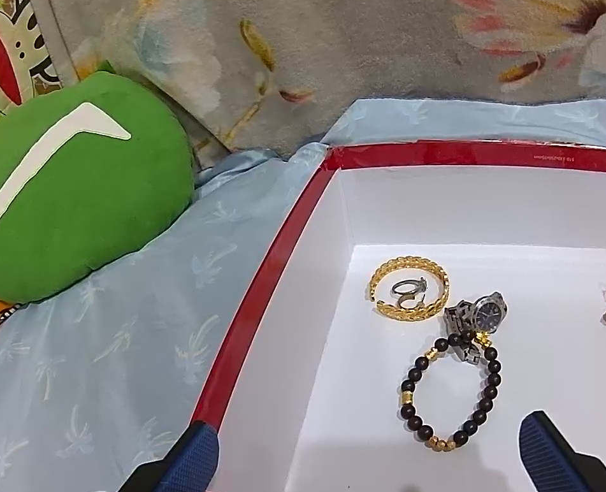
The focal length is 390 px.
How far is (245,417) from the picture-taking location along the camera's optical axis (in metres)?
0.149

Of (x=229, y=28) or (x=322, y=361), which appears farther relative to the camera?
(x=229, y=28)

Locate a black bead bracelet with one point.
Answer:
(493,379)

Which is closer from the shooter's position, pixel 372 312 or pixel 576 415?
pixel 576 415

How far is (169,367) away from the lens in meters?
0.268

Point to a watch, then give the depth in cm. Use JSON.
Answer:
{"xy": [483, 312], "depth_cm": 22.3}

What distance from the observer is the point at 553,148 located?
23.3cm

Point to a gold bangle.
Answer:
[417,313]

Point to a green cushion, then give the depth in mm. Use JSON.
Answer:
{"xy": [66, 194], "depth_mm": 397}

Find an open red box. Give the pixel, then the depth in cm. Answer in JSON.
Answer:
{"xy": [264, 303], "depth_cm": 17.9}

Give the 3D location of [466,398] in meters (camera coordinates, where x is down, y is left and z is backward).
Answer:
(0.084, -0.090, -0.192)

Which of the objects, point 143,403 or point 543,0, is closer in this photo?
point 143,403

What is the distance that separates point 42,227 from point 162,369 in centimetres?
25.9

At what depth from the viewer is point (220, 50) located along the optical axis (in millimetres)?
425

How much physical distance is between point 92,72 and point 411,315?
571 mm

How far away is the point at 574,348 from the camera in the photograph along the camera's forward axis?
0.195 metres

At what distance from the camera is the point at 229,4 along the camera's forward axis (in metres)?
0.377

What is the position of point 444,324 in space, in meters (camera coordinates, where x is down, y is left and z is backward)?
(0.050, -0.092, -0.240)

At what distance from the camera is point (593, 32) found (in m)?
0.277

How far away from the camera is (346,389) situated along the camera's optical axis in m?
0.219

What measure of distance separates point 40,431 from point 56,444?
0.030m

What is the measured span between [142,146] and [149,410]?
0.325 metres
